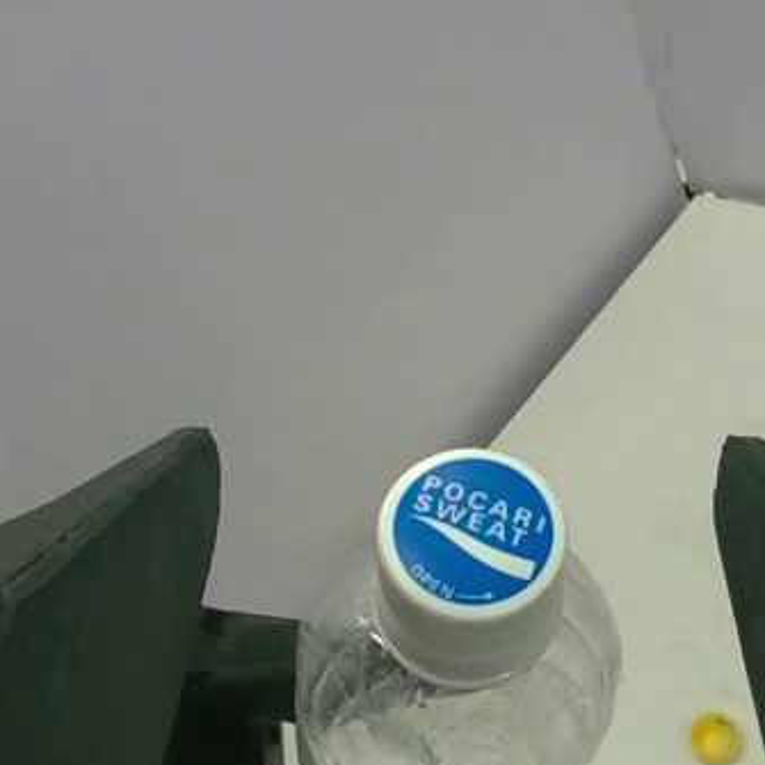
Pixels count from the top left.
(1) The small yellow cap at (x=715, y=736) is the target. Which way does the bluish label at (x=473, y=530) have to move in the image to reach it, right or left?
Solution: Right
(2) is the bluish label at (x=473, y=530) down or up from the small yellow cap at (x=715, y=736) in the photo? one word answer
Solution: Up
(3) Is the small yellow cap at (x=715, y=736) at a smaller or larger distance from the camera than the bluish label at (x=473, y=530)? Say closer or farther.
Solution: Farther
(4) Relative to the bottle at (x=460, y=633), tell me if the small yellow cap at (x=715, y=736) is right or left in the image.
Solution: Right
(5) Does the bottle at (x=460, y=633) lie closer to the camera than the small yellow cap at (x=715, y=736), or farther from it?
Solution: Closer
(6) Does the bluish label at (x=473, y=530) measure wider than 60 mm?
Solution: No
